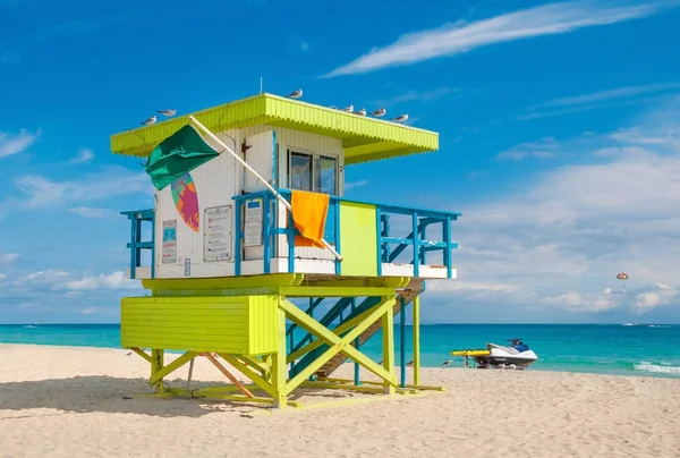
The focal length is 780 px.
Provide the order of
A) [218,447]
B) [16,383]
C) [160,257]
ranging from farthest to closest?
[16,383]
[160,257]
[218,447]

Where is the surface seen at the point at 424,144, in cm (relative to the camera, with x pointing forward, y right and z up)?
(1669, 182, 182)

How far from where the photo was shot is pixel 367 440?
11.1 m

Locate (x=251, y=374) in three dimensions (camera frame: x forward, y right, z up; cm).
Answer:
(1391, -159, -261)

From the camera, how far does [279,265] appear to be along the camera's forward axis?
13.3 metres

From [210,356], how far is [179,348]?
0.58m

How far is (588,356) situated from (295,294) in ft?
177

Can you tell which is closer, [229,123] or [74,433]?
[74,433]

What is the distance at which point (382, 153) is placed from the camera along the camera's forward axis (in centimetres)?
1742

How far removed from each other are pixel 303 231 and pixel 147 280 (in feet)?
15.1

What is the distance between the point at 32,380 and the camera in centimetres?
2022

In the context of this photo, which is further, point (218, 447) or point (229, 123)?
point (229, 123)

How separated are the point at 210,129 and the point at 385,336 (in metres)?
5.34

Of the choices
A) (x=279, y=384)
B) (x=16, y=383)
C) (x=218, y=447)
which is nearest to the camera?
(x=218, y=447)

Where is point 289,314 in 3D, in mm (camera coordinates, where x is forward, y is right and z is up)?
(13773, -895, -1519)

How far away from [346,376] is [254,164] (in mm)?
10577

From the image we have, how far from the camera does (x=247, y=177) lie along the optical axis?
14.3 m

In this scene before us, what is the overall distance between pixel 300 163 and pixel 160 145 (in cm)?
266

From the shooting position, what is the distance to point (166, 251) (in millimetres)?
15719

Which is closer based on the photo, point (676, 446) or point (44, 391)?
point (676, 446)

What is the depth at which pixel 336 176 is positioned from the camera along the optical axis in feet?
51.2

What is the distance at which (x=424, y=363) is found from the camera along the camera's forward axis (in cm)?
4822

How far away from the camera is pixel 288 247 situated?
44.1ft
